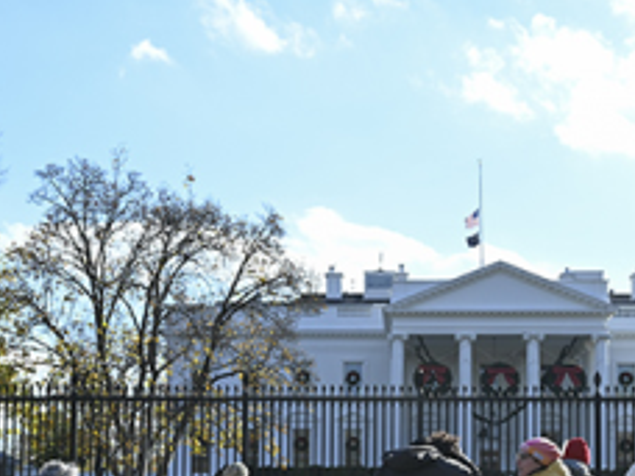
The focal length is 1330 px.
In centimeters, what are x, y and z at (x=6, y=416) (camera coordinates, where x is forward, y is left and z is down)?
(2150, 508, 292)

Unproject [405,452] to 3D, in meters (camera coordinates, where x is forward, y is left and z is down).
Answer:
(7.96, -0.53, 1.29)

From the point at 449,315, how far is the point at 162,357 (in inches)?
1275

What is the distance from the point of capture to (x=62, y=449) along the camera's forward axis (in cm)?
2407

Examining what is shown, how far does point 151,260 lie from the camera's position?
38176 mm

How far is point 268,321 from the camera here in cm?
4198

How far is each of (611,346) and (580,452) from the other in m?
62.1

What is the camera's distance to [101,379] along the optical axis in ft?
108

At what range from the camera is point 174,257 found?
1508 inches

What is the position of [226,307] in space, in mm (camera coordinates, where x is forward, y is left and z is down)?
(39721, 2711, 2095)

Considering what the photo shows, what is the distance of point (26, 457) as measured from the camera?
22.4 m

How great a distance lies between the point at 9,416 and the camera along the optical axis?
2152cm

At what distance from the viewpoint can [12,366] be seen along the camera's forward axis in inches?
1230

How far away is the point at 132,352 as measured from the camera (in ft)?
116
